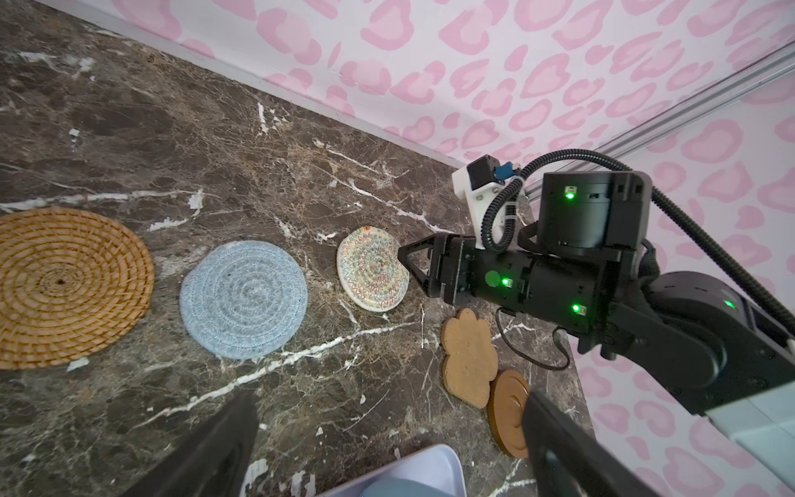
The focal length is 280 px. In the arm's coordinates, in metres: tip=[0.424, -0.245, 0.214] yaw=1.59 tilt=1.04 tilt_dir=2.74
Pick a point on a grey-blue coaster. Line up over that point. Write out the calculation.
Grey-blue coaster: at (244, 290)
Where the gripper would land: (250, 397)
Gap right in the image: about -0.022 m
Gap up in the image: about 0.085 m
Image right, in the arm's axes = (cos(yaw), sin(yaw)) = (cos(1.59), sin(1.59)) = (-0.019, 1.000)
Image up, in the arm's axes = (-sin(yaw), cos(yaw)) = (-1.000, -0.019)
Move = gap right * image right + gap up * image up = -0.022 * (-0.019, 1.000) + 0.085 * (-1.000, -0.019) = (-0.085, -0.024) m
New position = tip + move = (0.424, -0.245) + (-0.085, -0.024) = (0.339, -0.269) m
Length of the move = sqrt((-0.085)^2 + (-0.024)^2) = 0.088 m
Lined up before the move (within 0.02 m)? 0.088 >= 0.02, so no
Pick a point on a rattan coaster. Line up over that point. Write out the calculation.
Rattan coaster: at (75, 263)
Where the gripper would land: (250, 397)
Gap right in the image: about -0.136 m
Gap up in the image: about 0.086 m
Image right, in the arm's axes = (cos(yaw), sin(yaw)) = (cos(1.59), sin(1.59)) = (-0.019, 1.000)
Image up, in the arm's axes = (-sin(yaw), cos(yaw)) = (-1.000, -0.019)
Move = gap right * image right + gap up * image up = -0.136 * (-0.019, 1.000) + 0.086 * (-1.000, -0.019) = (-0.083, -0.138) m
New position = tip + move = (0.424, -0.245) + (-0.083, -0.138) = (0.341, -0.383) m
Length of the move = sqrt((-0.083)^2 + (-0.138)^2) = 0.161 m
Lined up before the move (within 0.02 m)? 0.161 >= 0.02, so no
